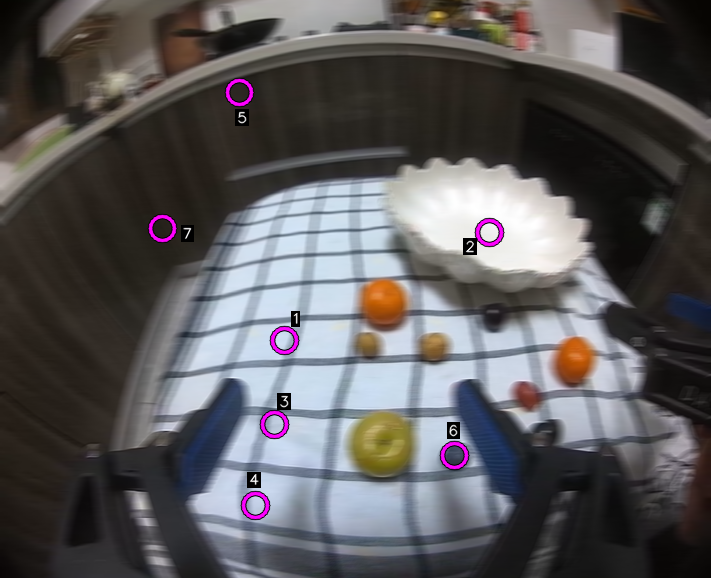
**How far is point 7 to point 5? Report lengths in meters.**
0.616 m

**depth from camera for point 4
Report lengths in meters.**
0.157 m

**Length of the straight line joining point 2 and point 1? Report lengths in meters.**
0.313 m

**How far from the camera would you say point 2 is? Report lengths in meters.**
0.367 m

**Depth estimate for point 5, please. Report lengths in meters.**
0.619 m

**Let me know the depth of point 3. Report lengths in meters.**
0.208 m

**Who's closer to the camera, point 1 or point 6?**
point 6

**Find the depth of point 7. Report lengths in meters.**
0.902 m

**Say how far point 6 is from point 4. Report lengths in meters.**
0.159 m

